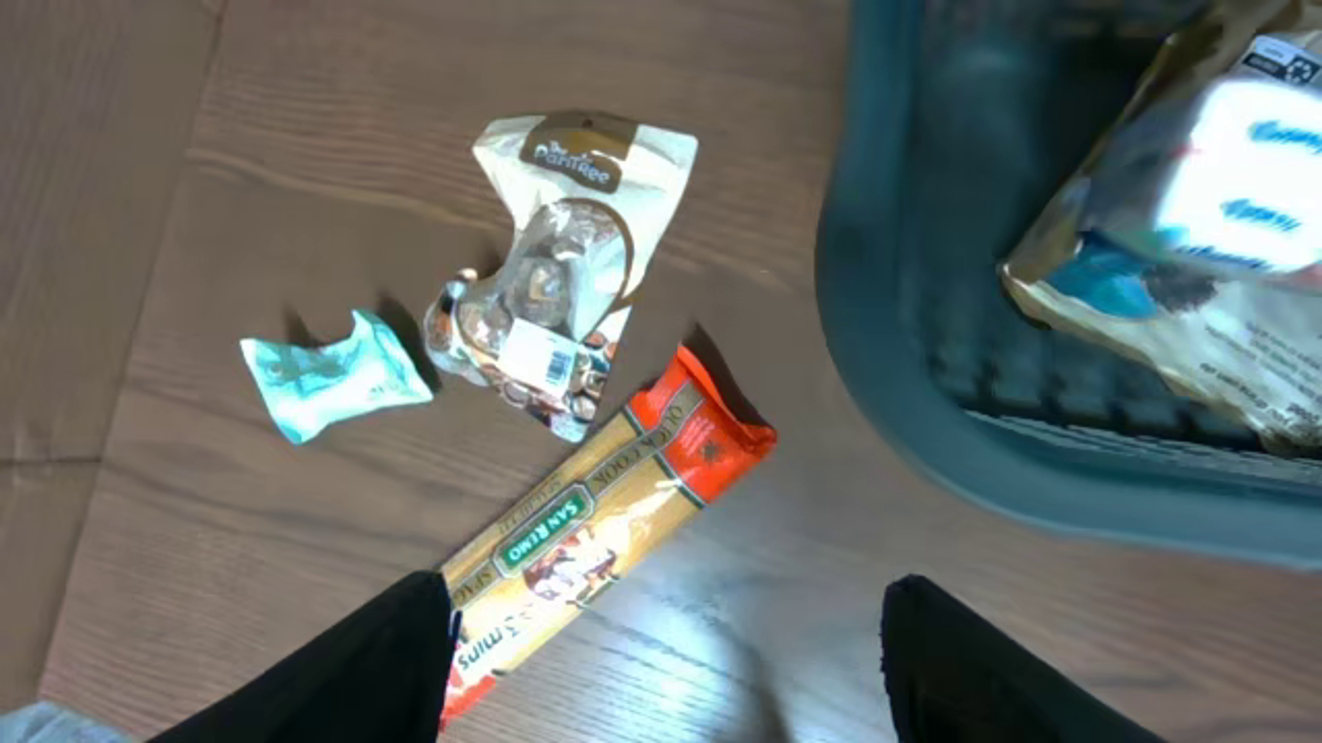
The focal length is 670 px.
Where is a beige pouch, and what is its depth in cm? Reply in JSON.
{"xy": [552, 269], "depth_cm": 46.3}
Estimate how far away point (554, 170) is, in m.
0.46
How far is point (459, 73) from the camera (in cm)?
51.9
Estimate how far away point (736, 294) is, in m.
0.47
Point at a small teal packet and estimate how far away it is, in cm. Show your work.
Pixel: (331, 376)
Edge pixels: (262, 395), (403, 348)
Apparent span = sqrt((403 - 262)^2 + (395 - 348)^2) = 149 px
Actual span: about 10.9 cm
Depth = focal length * actual span / apparent span = 670 * 10.9 / 149 = 49.0 cm
